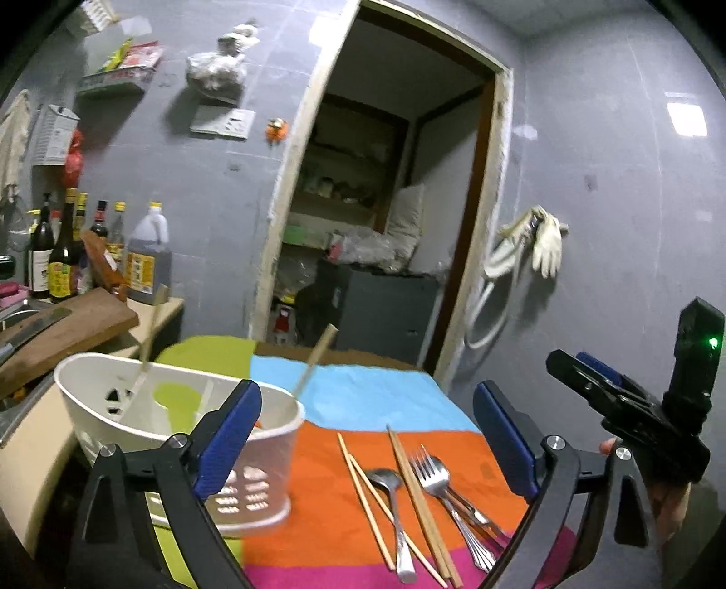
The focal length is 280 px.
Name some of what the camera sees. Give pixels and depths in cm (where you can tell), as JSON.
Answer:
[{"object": "doorway", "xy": [377, 218], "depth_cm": 204.3}, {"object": "spoon", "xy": [390, 494], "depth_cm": 23.2}, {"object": "multicoloured cloth", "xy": [363, 399], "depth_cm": 40.5}, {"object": "wooden cutting board", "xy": [68, 326]}, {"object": "white plastic utensil basket", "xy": [182, 422], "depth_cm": 17.5}]

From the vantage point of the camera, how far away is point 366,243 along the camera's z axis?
133.5cm

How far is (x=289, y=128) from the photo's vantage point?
0.630 m

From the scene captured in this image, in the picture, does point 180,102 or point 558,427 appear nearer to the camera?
point 180,102

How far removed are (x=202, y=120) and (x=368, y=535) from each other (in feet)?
2.926

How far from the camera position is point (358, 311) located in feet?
4.025

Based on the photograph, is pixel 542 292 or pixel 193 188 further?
pixel 542 292

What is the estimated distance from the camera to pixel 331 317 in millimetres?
1326

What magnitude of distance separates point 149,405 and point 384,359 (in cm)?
47.6

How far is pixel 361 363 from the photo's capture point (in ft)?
1.742

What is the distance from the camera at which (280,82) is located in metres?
0.569

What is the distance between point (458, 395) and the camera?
1068 mm

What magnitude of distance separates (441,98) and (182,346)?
1.955m

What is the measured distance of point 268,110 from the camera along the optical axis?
23.15 inches

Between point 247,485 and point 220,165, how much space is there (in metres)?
0.727

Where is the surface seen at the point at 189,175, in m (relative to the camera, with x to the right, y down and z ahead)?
(-0.459, -0.343, 0.567)

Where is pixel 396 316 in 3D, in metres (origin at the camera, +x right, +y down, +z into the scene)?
(0.154, 0.053, 1.324)
